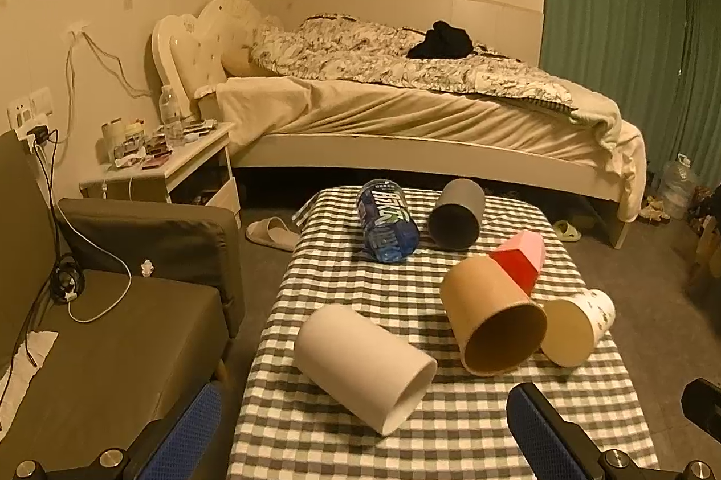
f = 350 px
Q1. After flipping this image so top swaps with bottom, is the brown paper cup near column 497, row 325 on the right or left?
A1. right

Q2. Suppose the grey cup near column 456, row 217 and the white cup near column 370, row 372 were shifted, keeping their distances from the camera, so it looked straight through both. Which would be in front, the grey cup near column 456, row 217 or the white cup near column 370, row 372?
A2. the white cup

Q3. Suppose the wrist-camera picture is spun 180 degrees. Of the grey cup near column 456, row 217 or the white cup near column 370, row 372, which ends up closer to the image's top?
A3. the white cup

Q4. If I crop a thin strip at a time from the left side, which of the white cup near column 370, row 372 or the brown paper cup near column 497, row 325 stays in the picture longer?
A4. the brown paper cup

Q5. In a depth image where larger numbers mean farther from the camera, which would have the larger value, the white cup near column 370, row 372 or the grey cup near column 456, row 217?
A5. the grey cup

